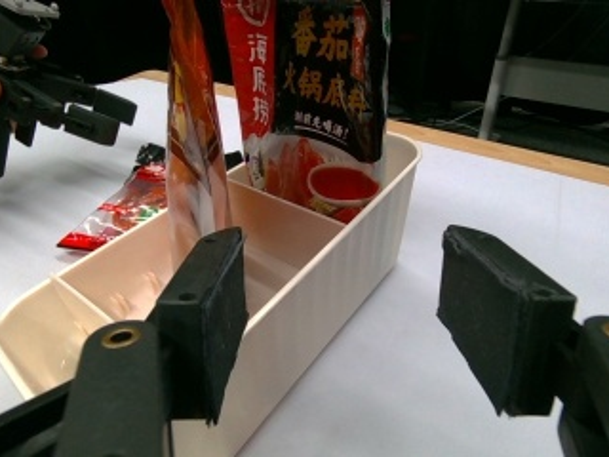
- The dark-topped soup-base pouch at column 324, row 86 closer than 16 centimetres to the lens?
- no
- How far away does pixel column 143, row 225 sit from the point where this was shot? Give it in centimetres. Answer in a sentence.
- The estimated depth of pixel column 143, row 225 from the camera is 27.2 centimetres.
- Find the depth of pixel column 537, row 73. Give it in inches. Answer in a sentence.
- Looking through the camera, pixel column 537, row 73 is about 59.9 inches away.
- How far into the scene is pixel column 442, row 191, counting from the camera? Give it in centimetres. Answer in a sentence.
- In camera coordinates, pixel column 442, row 191 has a depth of 37.8 centimetres.
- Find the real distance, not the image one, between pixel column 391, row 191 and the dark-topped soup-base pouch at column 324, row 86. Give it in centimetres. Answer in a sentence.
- Taking depth into account, pixel column 391, row 191 and the dark-topped soup-base pouch at column 324, row 86 are 6.9 centimetres apart.
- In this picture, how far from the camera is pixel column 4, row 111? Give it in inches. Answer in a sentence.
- The range from the camera to pixel column 4, row 111 is 13.4 inches.
